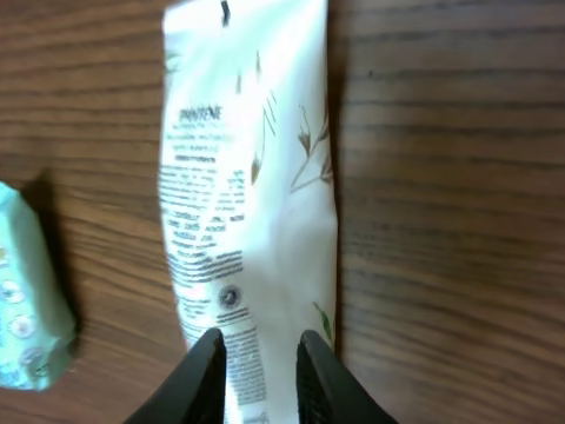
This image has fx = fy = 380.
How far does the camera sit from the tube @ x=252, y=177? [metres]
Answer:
0.116
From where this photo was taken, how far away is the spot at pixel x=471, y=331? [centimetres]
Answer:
15.3
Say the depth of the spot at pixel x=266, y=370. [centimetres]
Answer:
13.5
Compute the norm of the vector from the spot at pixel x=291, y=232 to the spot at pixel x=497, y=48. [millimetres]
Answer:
86
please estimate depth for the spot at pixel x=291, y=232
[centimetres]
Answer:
12.9
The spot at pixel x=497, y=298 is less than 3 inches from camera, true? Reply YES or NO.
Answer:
NO
